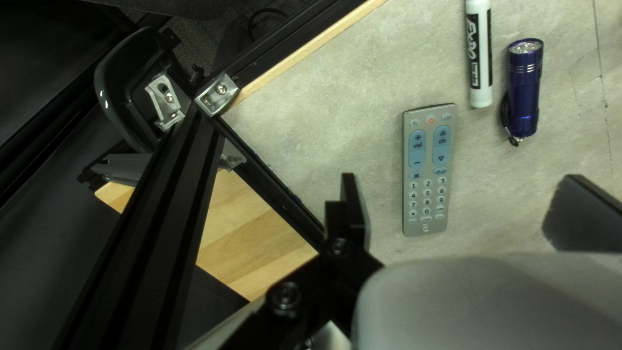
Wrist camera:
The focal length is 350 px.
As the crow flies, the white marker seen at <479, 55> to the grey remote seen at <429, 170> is 0.11 meters.
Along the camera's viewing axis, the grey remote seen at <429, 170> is 0.34 meters out.
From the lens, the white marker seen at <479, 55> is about 0.28 meters away.
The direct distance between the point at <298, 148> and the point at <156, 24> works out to 0.92 meters.
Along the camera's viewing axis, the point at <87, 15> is 0.90 meters out.
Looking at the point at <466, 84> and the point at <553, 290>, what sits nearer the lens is the point at <553, 290>.
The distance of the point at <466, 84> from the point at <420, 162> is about 0.08 meters.
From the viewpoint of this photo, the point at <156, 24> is 1.02 meters away.
